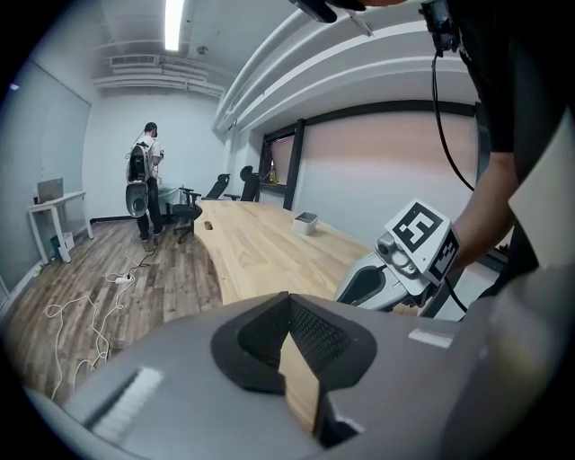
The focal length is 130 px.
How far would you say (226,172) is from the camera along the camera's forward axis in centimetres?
265.7

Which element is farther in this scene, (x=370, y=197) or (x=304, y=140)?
(x=304, y=140)

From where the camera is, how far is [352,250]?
0.567 meters

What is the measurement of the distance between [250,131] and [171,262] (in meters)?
2.352

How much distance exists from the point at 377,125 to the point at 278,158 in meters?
1.623

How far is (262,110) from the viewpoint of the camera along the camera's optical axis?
5.423ft

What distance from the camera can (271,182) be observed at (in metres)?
2.425

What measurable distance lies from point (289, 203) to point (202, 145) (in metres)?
2.592

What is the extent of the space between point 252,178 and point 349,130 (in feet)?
3.725

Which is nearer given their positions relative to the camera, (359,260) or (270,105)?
(359,260)

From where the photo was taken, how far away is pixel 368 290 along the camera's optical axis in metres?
0.189

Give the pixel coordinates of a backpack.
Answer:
[143, 184]

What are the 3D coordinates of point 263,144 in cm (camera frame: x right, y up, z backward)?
(-42.4, 154.3, -223.3)

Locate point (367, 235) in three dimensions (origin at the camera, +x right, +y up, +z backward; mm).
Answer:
(684, -65, -1056)

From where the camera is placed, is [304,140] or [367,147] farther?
[304,140]

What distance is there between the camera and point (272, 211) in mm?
1076

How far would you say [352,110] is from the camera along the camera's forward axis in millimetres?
963

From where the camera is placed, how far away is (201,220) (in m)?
0.599
